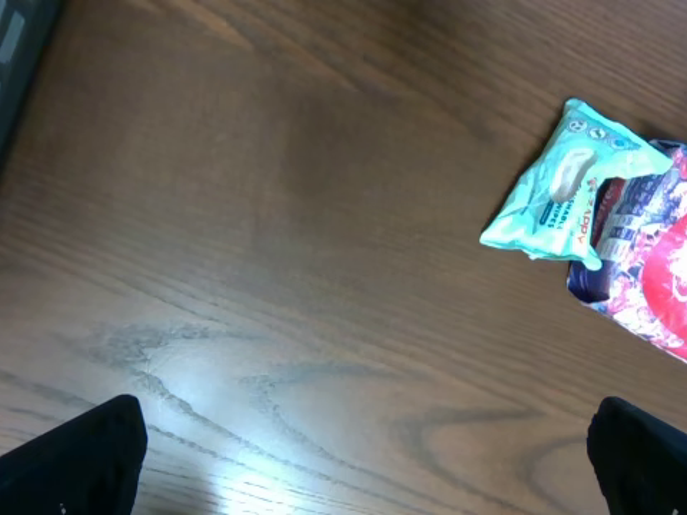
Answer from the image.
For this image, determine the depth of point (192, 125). 311mm
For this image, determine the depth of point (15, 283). 298mm
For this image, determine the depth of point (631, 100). 354mm
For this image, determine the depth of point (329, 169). 323mm
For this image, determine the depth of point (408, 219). 332mm
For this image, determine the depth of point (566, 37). 346mm
